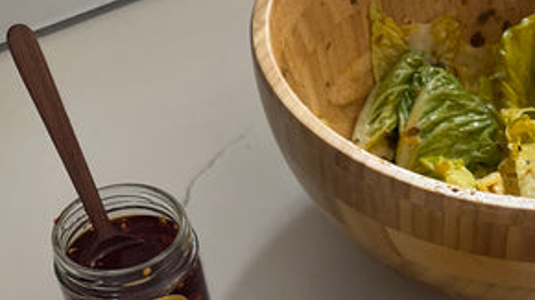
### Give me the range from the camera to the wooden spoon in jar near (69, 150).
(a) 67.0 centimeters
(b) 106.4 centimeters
(a)

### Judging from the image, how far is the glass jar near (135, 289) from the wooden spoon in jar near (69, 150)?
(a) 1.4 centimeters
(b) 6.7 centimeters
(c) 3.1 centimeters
(b)

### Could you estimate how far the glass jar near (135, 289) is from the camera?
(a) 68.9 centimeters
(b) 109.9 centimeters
(a)

